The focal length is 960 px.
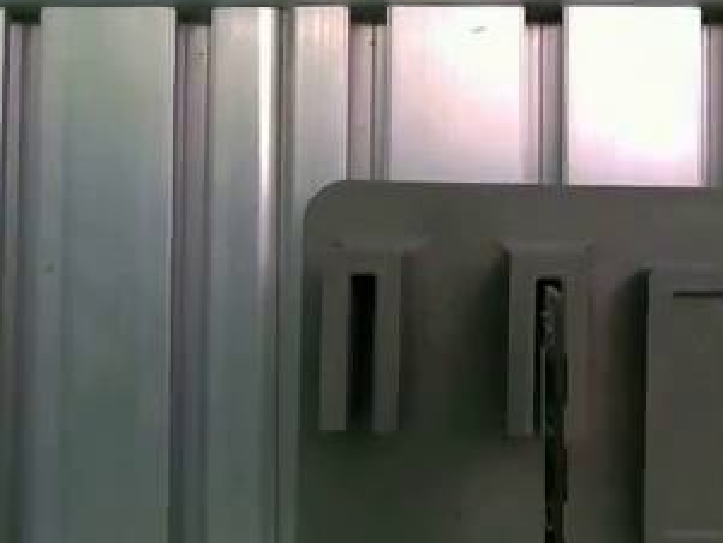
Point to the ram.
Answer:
(551, 443)

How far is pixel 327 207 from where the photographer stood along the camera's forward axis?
21.0 centimetres

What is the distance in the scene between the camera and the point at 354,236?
0.209 metres

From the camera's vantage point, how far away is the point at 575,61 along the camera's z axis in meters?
0.205

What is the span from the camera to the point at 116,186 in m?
0.220

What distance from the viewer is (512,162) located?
0.208 metres

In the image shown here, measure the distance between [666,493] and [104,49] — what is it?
0.511 ft

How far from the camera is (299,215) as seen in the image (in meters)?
0.215

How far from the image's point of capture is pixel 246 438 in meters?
0.218

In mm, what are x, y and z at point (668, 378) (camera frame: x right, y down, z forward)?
(63, 22, 191)

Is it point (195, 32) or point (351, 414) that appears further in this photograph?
point (195, 32)

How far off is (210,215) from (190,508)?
0.065 meters

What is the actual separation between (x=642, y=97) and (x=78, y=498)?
15.4 cm

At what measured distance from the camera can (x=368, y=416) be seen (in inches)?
7.58

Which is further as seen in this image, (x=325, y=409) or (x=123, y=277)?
(x=123, y=277)

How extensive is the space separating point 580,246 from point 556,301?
1.9 centimetres

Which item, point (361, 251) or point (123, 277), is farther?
point (123, 277)

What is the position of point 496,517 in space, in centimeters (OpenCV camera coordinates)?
(2.9, 5.3, 20.7)
